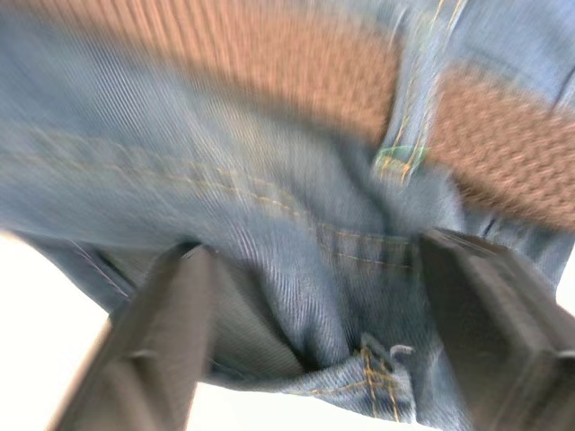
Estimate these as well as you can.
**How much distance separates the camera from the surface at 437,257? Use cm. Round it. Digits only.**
9

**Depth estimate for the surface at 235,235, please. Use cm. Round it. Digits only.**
10

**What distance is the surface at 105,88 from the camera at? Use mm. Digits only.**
101

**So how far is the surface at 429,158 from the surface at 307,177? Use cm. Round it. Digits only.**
4

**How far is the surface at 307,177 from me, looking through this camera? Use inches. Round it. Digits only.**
4

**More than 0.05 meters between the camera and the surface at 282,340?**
Yes.

